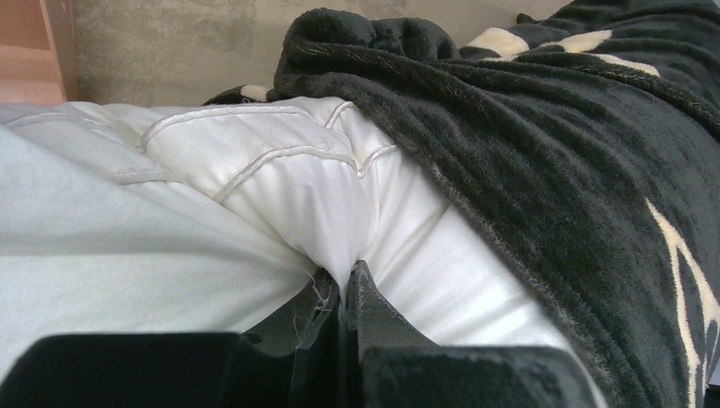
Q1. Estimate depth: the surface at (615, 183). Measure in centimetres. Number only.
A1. 16.4

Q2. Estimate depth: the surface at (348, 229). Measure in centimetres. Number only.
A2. 13.5

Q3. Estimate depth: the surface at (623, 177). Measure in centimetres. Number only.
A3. 16.5

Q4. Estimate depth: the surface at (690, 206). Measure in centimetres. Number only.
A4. 18.9

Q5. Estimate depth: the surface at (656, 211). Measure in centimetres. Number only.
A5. 17.0

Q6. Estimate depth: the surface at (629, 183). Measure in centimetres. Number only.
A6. 16.5

